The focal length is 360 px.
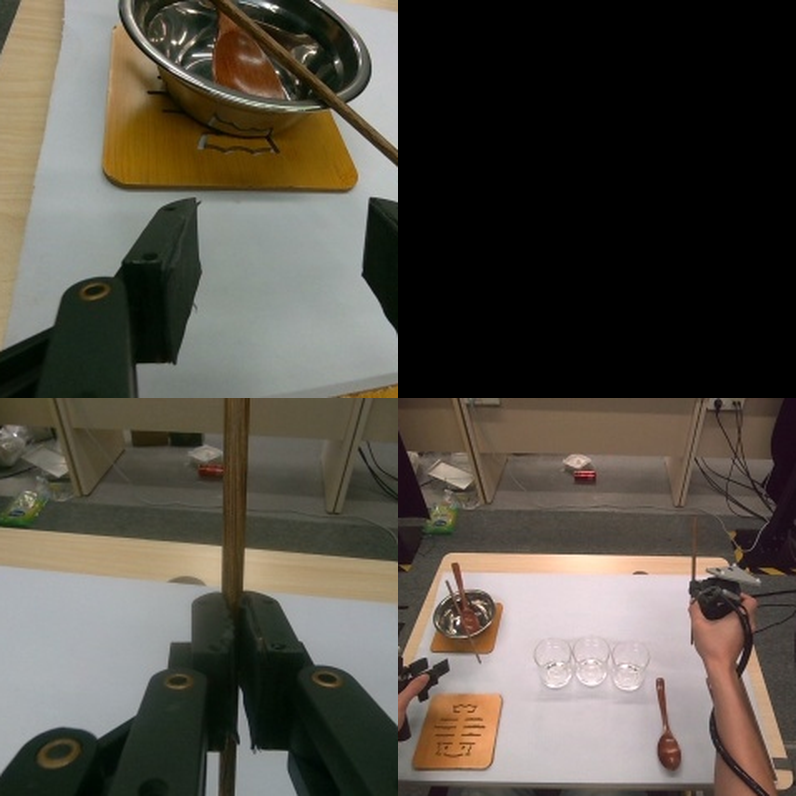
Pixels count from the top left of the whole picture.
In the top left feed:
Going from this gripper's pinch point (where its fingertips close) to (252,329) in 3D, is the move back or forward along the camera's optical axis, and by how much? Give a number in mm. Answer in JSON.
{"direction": "forward", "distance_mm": 35}

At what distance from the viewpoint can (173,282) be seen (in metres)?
0.075

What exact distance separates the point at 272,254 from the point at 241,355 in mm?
49

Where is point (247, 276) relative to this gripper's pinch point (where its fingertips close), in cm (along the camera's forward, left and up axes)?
(4.9, 0.4, -2.7)

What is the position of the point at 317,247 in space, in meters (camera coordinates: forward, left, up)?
(0.173, -0.059, -0.024)

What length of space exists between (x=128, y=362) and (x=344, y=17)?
0.372 metres

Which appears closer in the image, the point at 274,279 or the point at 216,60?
the point at 274,279

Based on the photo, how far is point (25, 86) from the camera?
0.779 feet

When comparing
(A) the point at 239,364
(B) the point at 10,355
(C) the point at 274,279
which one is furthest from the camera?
(C) the point at 274,279

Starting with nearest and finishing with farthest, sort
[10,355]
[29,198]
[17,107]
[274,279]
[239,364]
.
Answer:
[10,355], [239,364], [274,279], [29,198], [17,107]

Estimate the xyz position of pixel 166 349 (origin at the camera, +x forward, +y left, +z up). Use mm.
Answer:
(74, 6, -30)

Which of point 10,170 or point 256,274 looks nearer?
point 256,274

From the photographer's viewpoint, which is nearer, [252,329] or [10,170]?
[252,329]

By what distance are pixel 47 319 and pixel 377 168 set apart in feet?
0.632

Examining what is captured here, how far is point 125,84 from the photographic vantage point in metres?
0.219

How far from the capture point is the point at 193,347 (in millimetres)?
140

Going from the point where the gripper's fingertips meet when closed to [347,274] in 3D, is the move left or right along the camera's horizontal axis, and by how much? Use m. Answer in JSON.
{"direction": "right", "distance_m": 0.045}

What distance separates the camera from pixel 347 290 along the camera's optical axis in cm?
16.1

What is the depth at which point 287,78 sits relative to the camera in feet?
0.749

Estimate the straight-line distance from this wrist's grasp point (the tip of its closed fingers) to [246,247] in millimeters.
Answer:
59

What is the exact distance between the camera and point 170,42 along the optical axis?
0.223 m

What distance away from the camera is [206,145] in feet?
0.652

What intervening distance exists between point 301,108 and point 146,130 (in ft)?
0.279

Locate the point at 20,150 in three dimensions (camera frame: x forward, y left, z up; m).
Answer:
(0.208, 0.094, 0.026)

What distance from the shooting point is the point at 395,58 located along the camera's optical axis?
0.301 meters

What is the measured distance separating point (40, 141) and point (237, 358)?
0.157m

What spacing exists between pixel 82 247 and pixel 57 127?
0.073 meters
